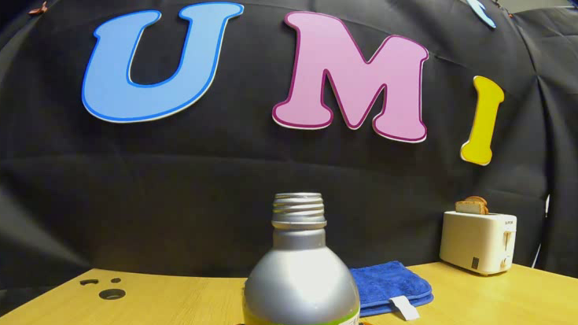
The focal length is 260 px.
1. What's the depth of the spot at x=127, y=130 in this frame? A rough figure will do.
47 cm from the camera.
2. If I'm looking through this camera, how far away is the spot at x=465, y=89? A rough figure will do.
54 cm from the camera.
3. Distance of the spot at x=220, y=204 from the lens? A rough figure will do.
It's 49 cm away.
4. Determine the distance from the spot at x=502, y=253 to the spot at x=220, y=204. A rough figure will do.
~62 cm
5. How far does the spot at x=182, y=214 lie from the point of view of this shot? A rough figure will do.
About 48 cm.
6. Nearer to camera: the spot at x=454, y=142, or the spot at x=502, y=253?
It looks like the spot at x=502, y=253 is nearer.
7. From the camera, how far is the spot at x=150, y=193? A rough figure will do.
Roughly 48 cm from the viewpoint.
8. From the spot at x=127, y=130, how far is the spot at x=465, y=89? A rough figure will do.
Straight line: 82 cm.
